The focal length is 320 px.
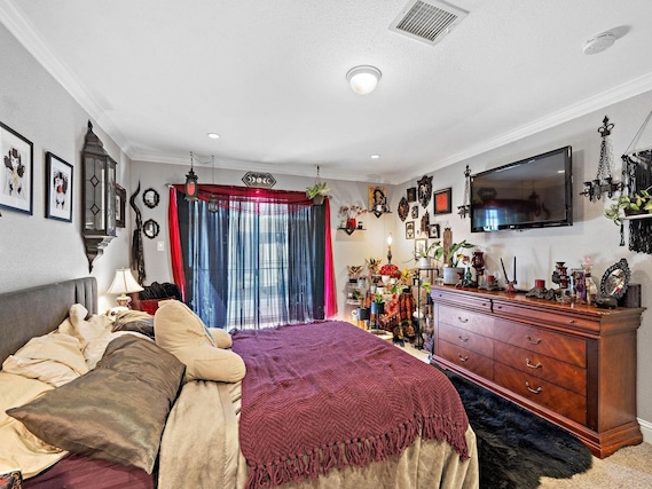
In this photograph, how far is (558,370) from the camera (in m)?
2.33

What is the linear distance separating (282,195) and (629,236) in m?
3.74

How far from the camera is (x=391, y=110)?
2.74 meters

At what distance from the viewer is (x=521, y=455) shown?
2.04m

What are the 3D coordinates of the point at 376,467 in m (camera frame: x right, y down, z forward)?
(0.24, 1.06, 1.52)

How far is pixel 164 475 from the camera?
3.88 feet

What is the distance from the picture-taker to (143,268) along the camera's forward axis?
3.97m

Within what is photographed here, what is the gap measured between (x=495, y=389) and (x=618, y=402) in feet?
2.87

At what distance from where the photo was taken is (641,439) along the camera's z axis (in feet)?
7.21

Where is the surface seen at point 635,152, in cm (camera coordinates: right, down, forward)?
(228, -68, 229)

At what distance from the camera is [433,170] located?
4460 millimetres

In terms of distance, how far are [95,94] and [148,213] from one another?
179 centimetres

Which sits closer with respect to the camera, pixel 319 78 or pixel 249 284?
pixel 319 78

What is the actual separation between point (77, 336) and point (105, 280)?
1455 millimetres

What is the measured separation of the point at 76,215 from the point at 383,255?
4018 millimetres

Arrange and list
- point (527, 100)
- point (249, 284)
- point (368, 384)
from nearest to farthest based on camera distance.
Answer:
point (368, 384)
point (527, 100)
point (249, 284)

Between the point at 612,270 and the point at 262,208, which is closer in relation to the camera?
the point at 612,270

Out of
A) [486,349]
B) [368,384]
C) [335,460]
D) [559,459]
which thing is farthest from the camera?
[486,349]

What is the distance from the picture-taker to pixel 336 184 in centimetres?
503

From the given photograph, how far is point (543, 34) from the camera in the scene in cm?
174

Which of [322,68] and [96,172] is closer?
[322,68]

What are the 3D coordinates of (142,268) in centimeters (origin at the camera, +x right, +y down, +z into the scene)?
(-219, 29, 394)

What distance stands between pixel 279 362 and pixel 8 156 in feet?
5.89
